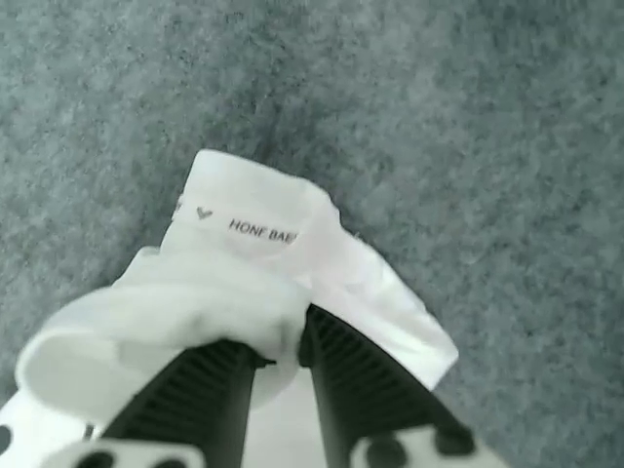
1. The point at (318,353) or the point at (324,249), which one's closer?
the point at (318,353)
2. Estimate how far the point at (324,249) lies from the point at (318,353) in the physical scene.
4.8 centimetres
3. In terms of distance to the camera, which is greater: the point at (220,222) or the point at (242,324)?
the point at (220,222)
